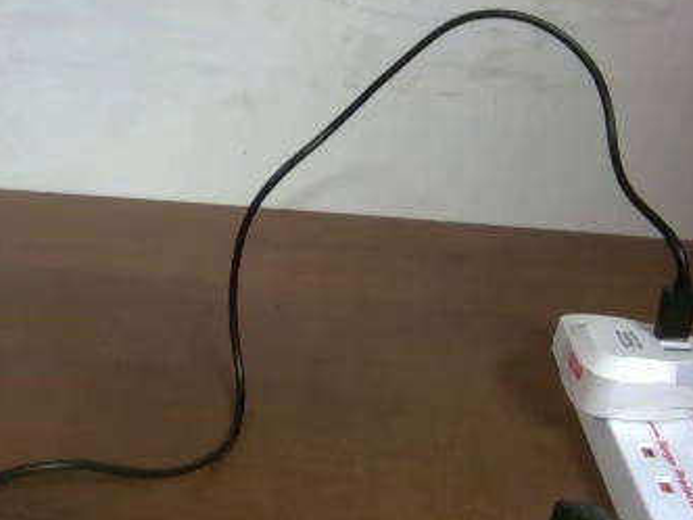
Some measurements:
**What's the z-distance of the spot at (520, 299) from the camera?**
Approx. 525 millimetres

**What's the z-distance of the spot at (312, 347) from the camera?**
Approx. 439 millimetres

**What's the z-distance of the spot at (222, 34) from the camera?**
Approx. 563 millimetres

**What's the z-distance of the spot at (307, 387) from the camera?**
Approx. 401 millimetres

**What's the z-distance of the spot at (600, 130) from the camera?**
Approx. 607 millimetres

**What's the z-distance of the spot at (236, 356) from the camera?**
Approx. 416 millimetres

**What's the camera depth reading for the spot at (614, 322)?**
Approx. 381 millimetres

**Measure how far the spot at (520, 299) and the spot at (312, 347) are from each other.**
Approx. 173 millimetres

